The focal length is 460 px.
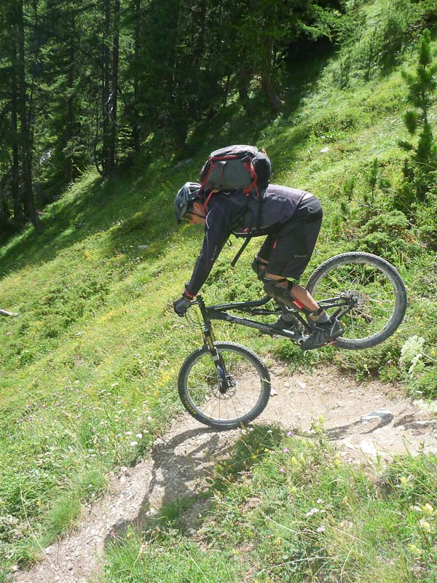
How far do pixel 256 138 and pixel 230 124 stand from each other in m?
4.32

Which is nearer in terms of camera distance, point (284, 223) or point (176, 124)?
point (284, 223)

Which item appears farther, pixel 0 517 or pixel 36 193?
pixel 36 193

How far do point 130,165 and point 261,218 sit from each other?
82.9ft

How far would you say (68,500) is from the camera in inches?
197

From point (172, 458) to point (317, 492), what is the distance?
85.0 inches

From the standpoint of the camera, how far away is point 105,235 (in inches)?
804

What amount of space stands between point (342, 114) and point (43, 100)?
75.2 feet

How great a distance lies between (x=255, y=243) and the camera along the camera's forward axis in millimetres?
10836

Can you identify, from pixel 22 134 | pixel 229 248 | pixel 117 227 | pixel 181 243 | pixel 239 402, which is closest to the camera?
pixel 239 402

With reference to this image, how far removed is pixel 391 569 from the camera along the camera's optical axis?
108 inches

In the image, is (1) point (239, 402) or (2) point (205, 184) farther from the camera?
(1) point (239, 402)

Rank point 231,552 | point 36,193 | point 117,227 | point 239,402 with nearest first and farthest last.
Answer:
1. point 231,552
2. point 239,402
3. point 117,227
4. point 36,193

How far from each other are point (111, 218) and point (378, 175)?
16219mm

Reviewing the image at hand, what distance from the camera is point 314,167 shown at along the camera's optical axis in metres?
13.5

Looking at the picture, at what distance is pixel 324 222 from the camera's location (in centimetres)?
877

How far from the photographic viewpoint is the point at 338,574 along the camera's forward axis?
9.75 feet

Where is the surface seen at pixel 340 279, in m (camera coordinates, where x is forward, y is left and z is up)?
(5.89, -1.55, 0.15)

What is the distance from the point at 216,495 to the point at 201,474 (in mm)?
610

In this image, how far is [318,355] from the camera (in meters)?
6.04

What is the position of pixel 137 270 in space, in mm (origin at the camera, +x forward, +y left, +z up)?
(14812, 2592, 662)

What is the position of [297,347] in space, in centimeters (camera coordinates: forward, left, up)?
(627, -107, -75)

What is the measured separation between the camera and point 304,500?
11.9ft
